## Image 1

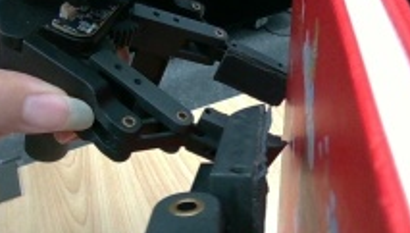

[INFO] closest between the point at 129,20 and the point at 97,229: The point at 129,20
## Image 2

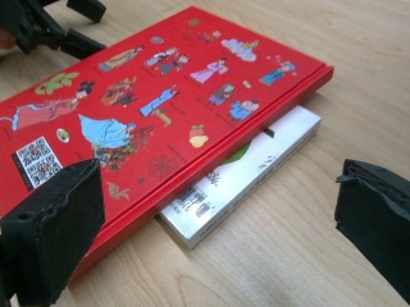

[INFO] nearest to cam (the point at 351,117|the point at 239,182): The point at 239,182
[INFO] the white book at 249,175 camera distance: 7 inches
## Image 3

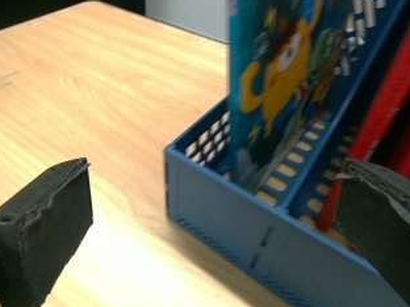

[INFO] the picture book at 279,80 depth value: 9 inches
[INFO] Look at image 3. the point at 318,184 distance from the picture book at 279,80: 5 inches
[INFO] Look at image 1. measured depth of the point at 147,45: 9 inches
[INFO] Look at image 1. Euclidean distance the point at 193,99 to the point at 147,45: 49 inches
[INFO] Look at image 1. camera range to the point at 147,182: 16 inches
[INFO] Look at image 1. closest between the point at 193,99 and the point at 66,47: The point at 66,47
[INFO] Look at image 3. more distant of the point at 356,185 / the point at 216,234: The point at 216,234
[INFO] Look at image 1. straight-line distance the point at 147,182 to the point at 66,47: 10 inches
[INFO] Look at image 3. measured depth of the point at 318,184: 11 inches
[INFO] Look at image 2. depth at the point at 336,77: 10 inches
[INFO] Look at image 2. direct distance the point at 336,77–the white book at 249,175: 6 inches
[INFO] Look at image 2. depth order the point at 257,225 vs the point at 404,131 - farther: The point at 404,131
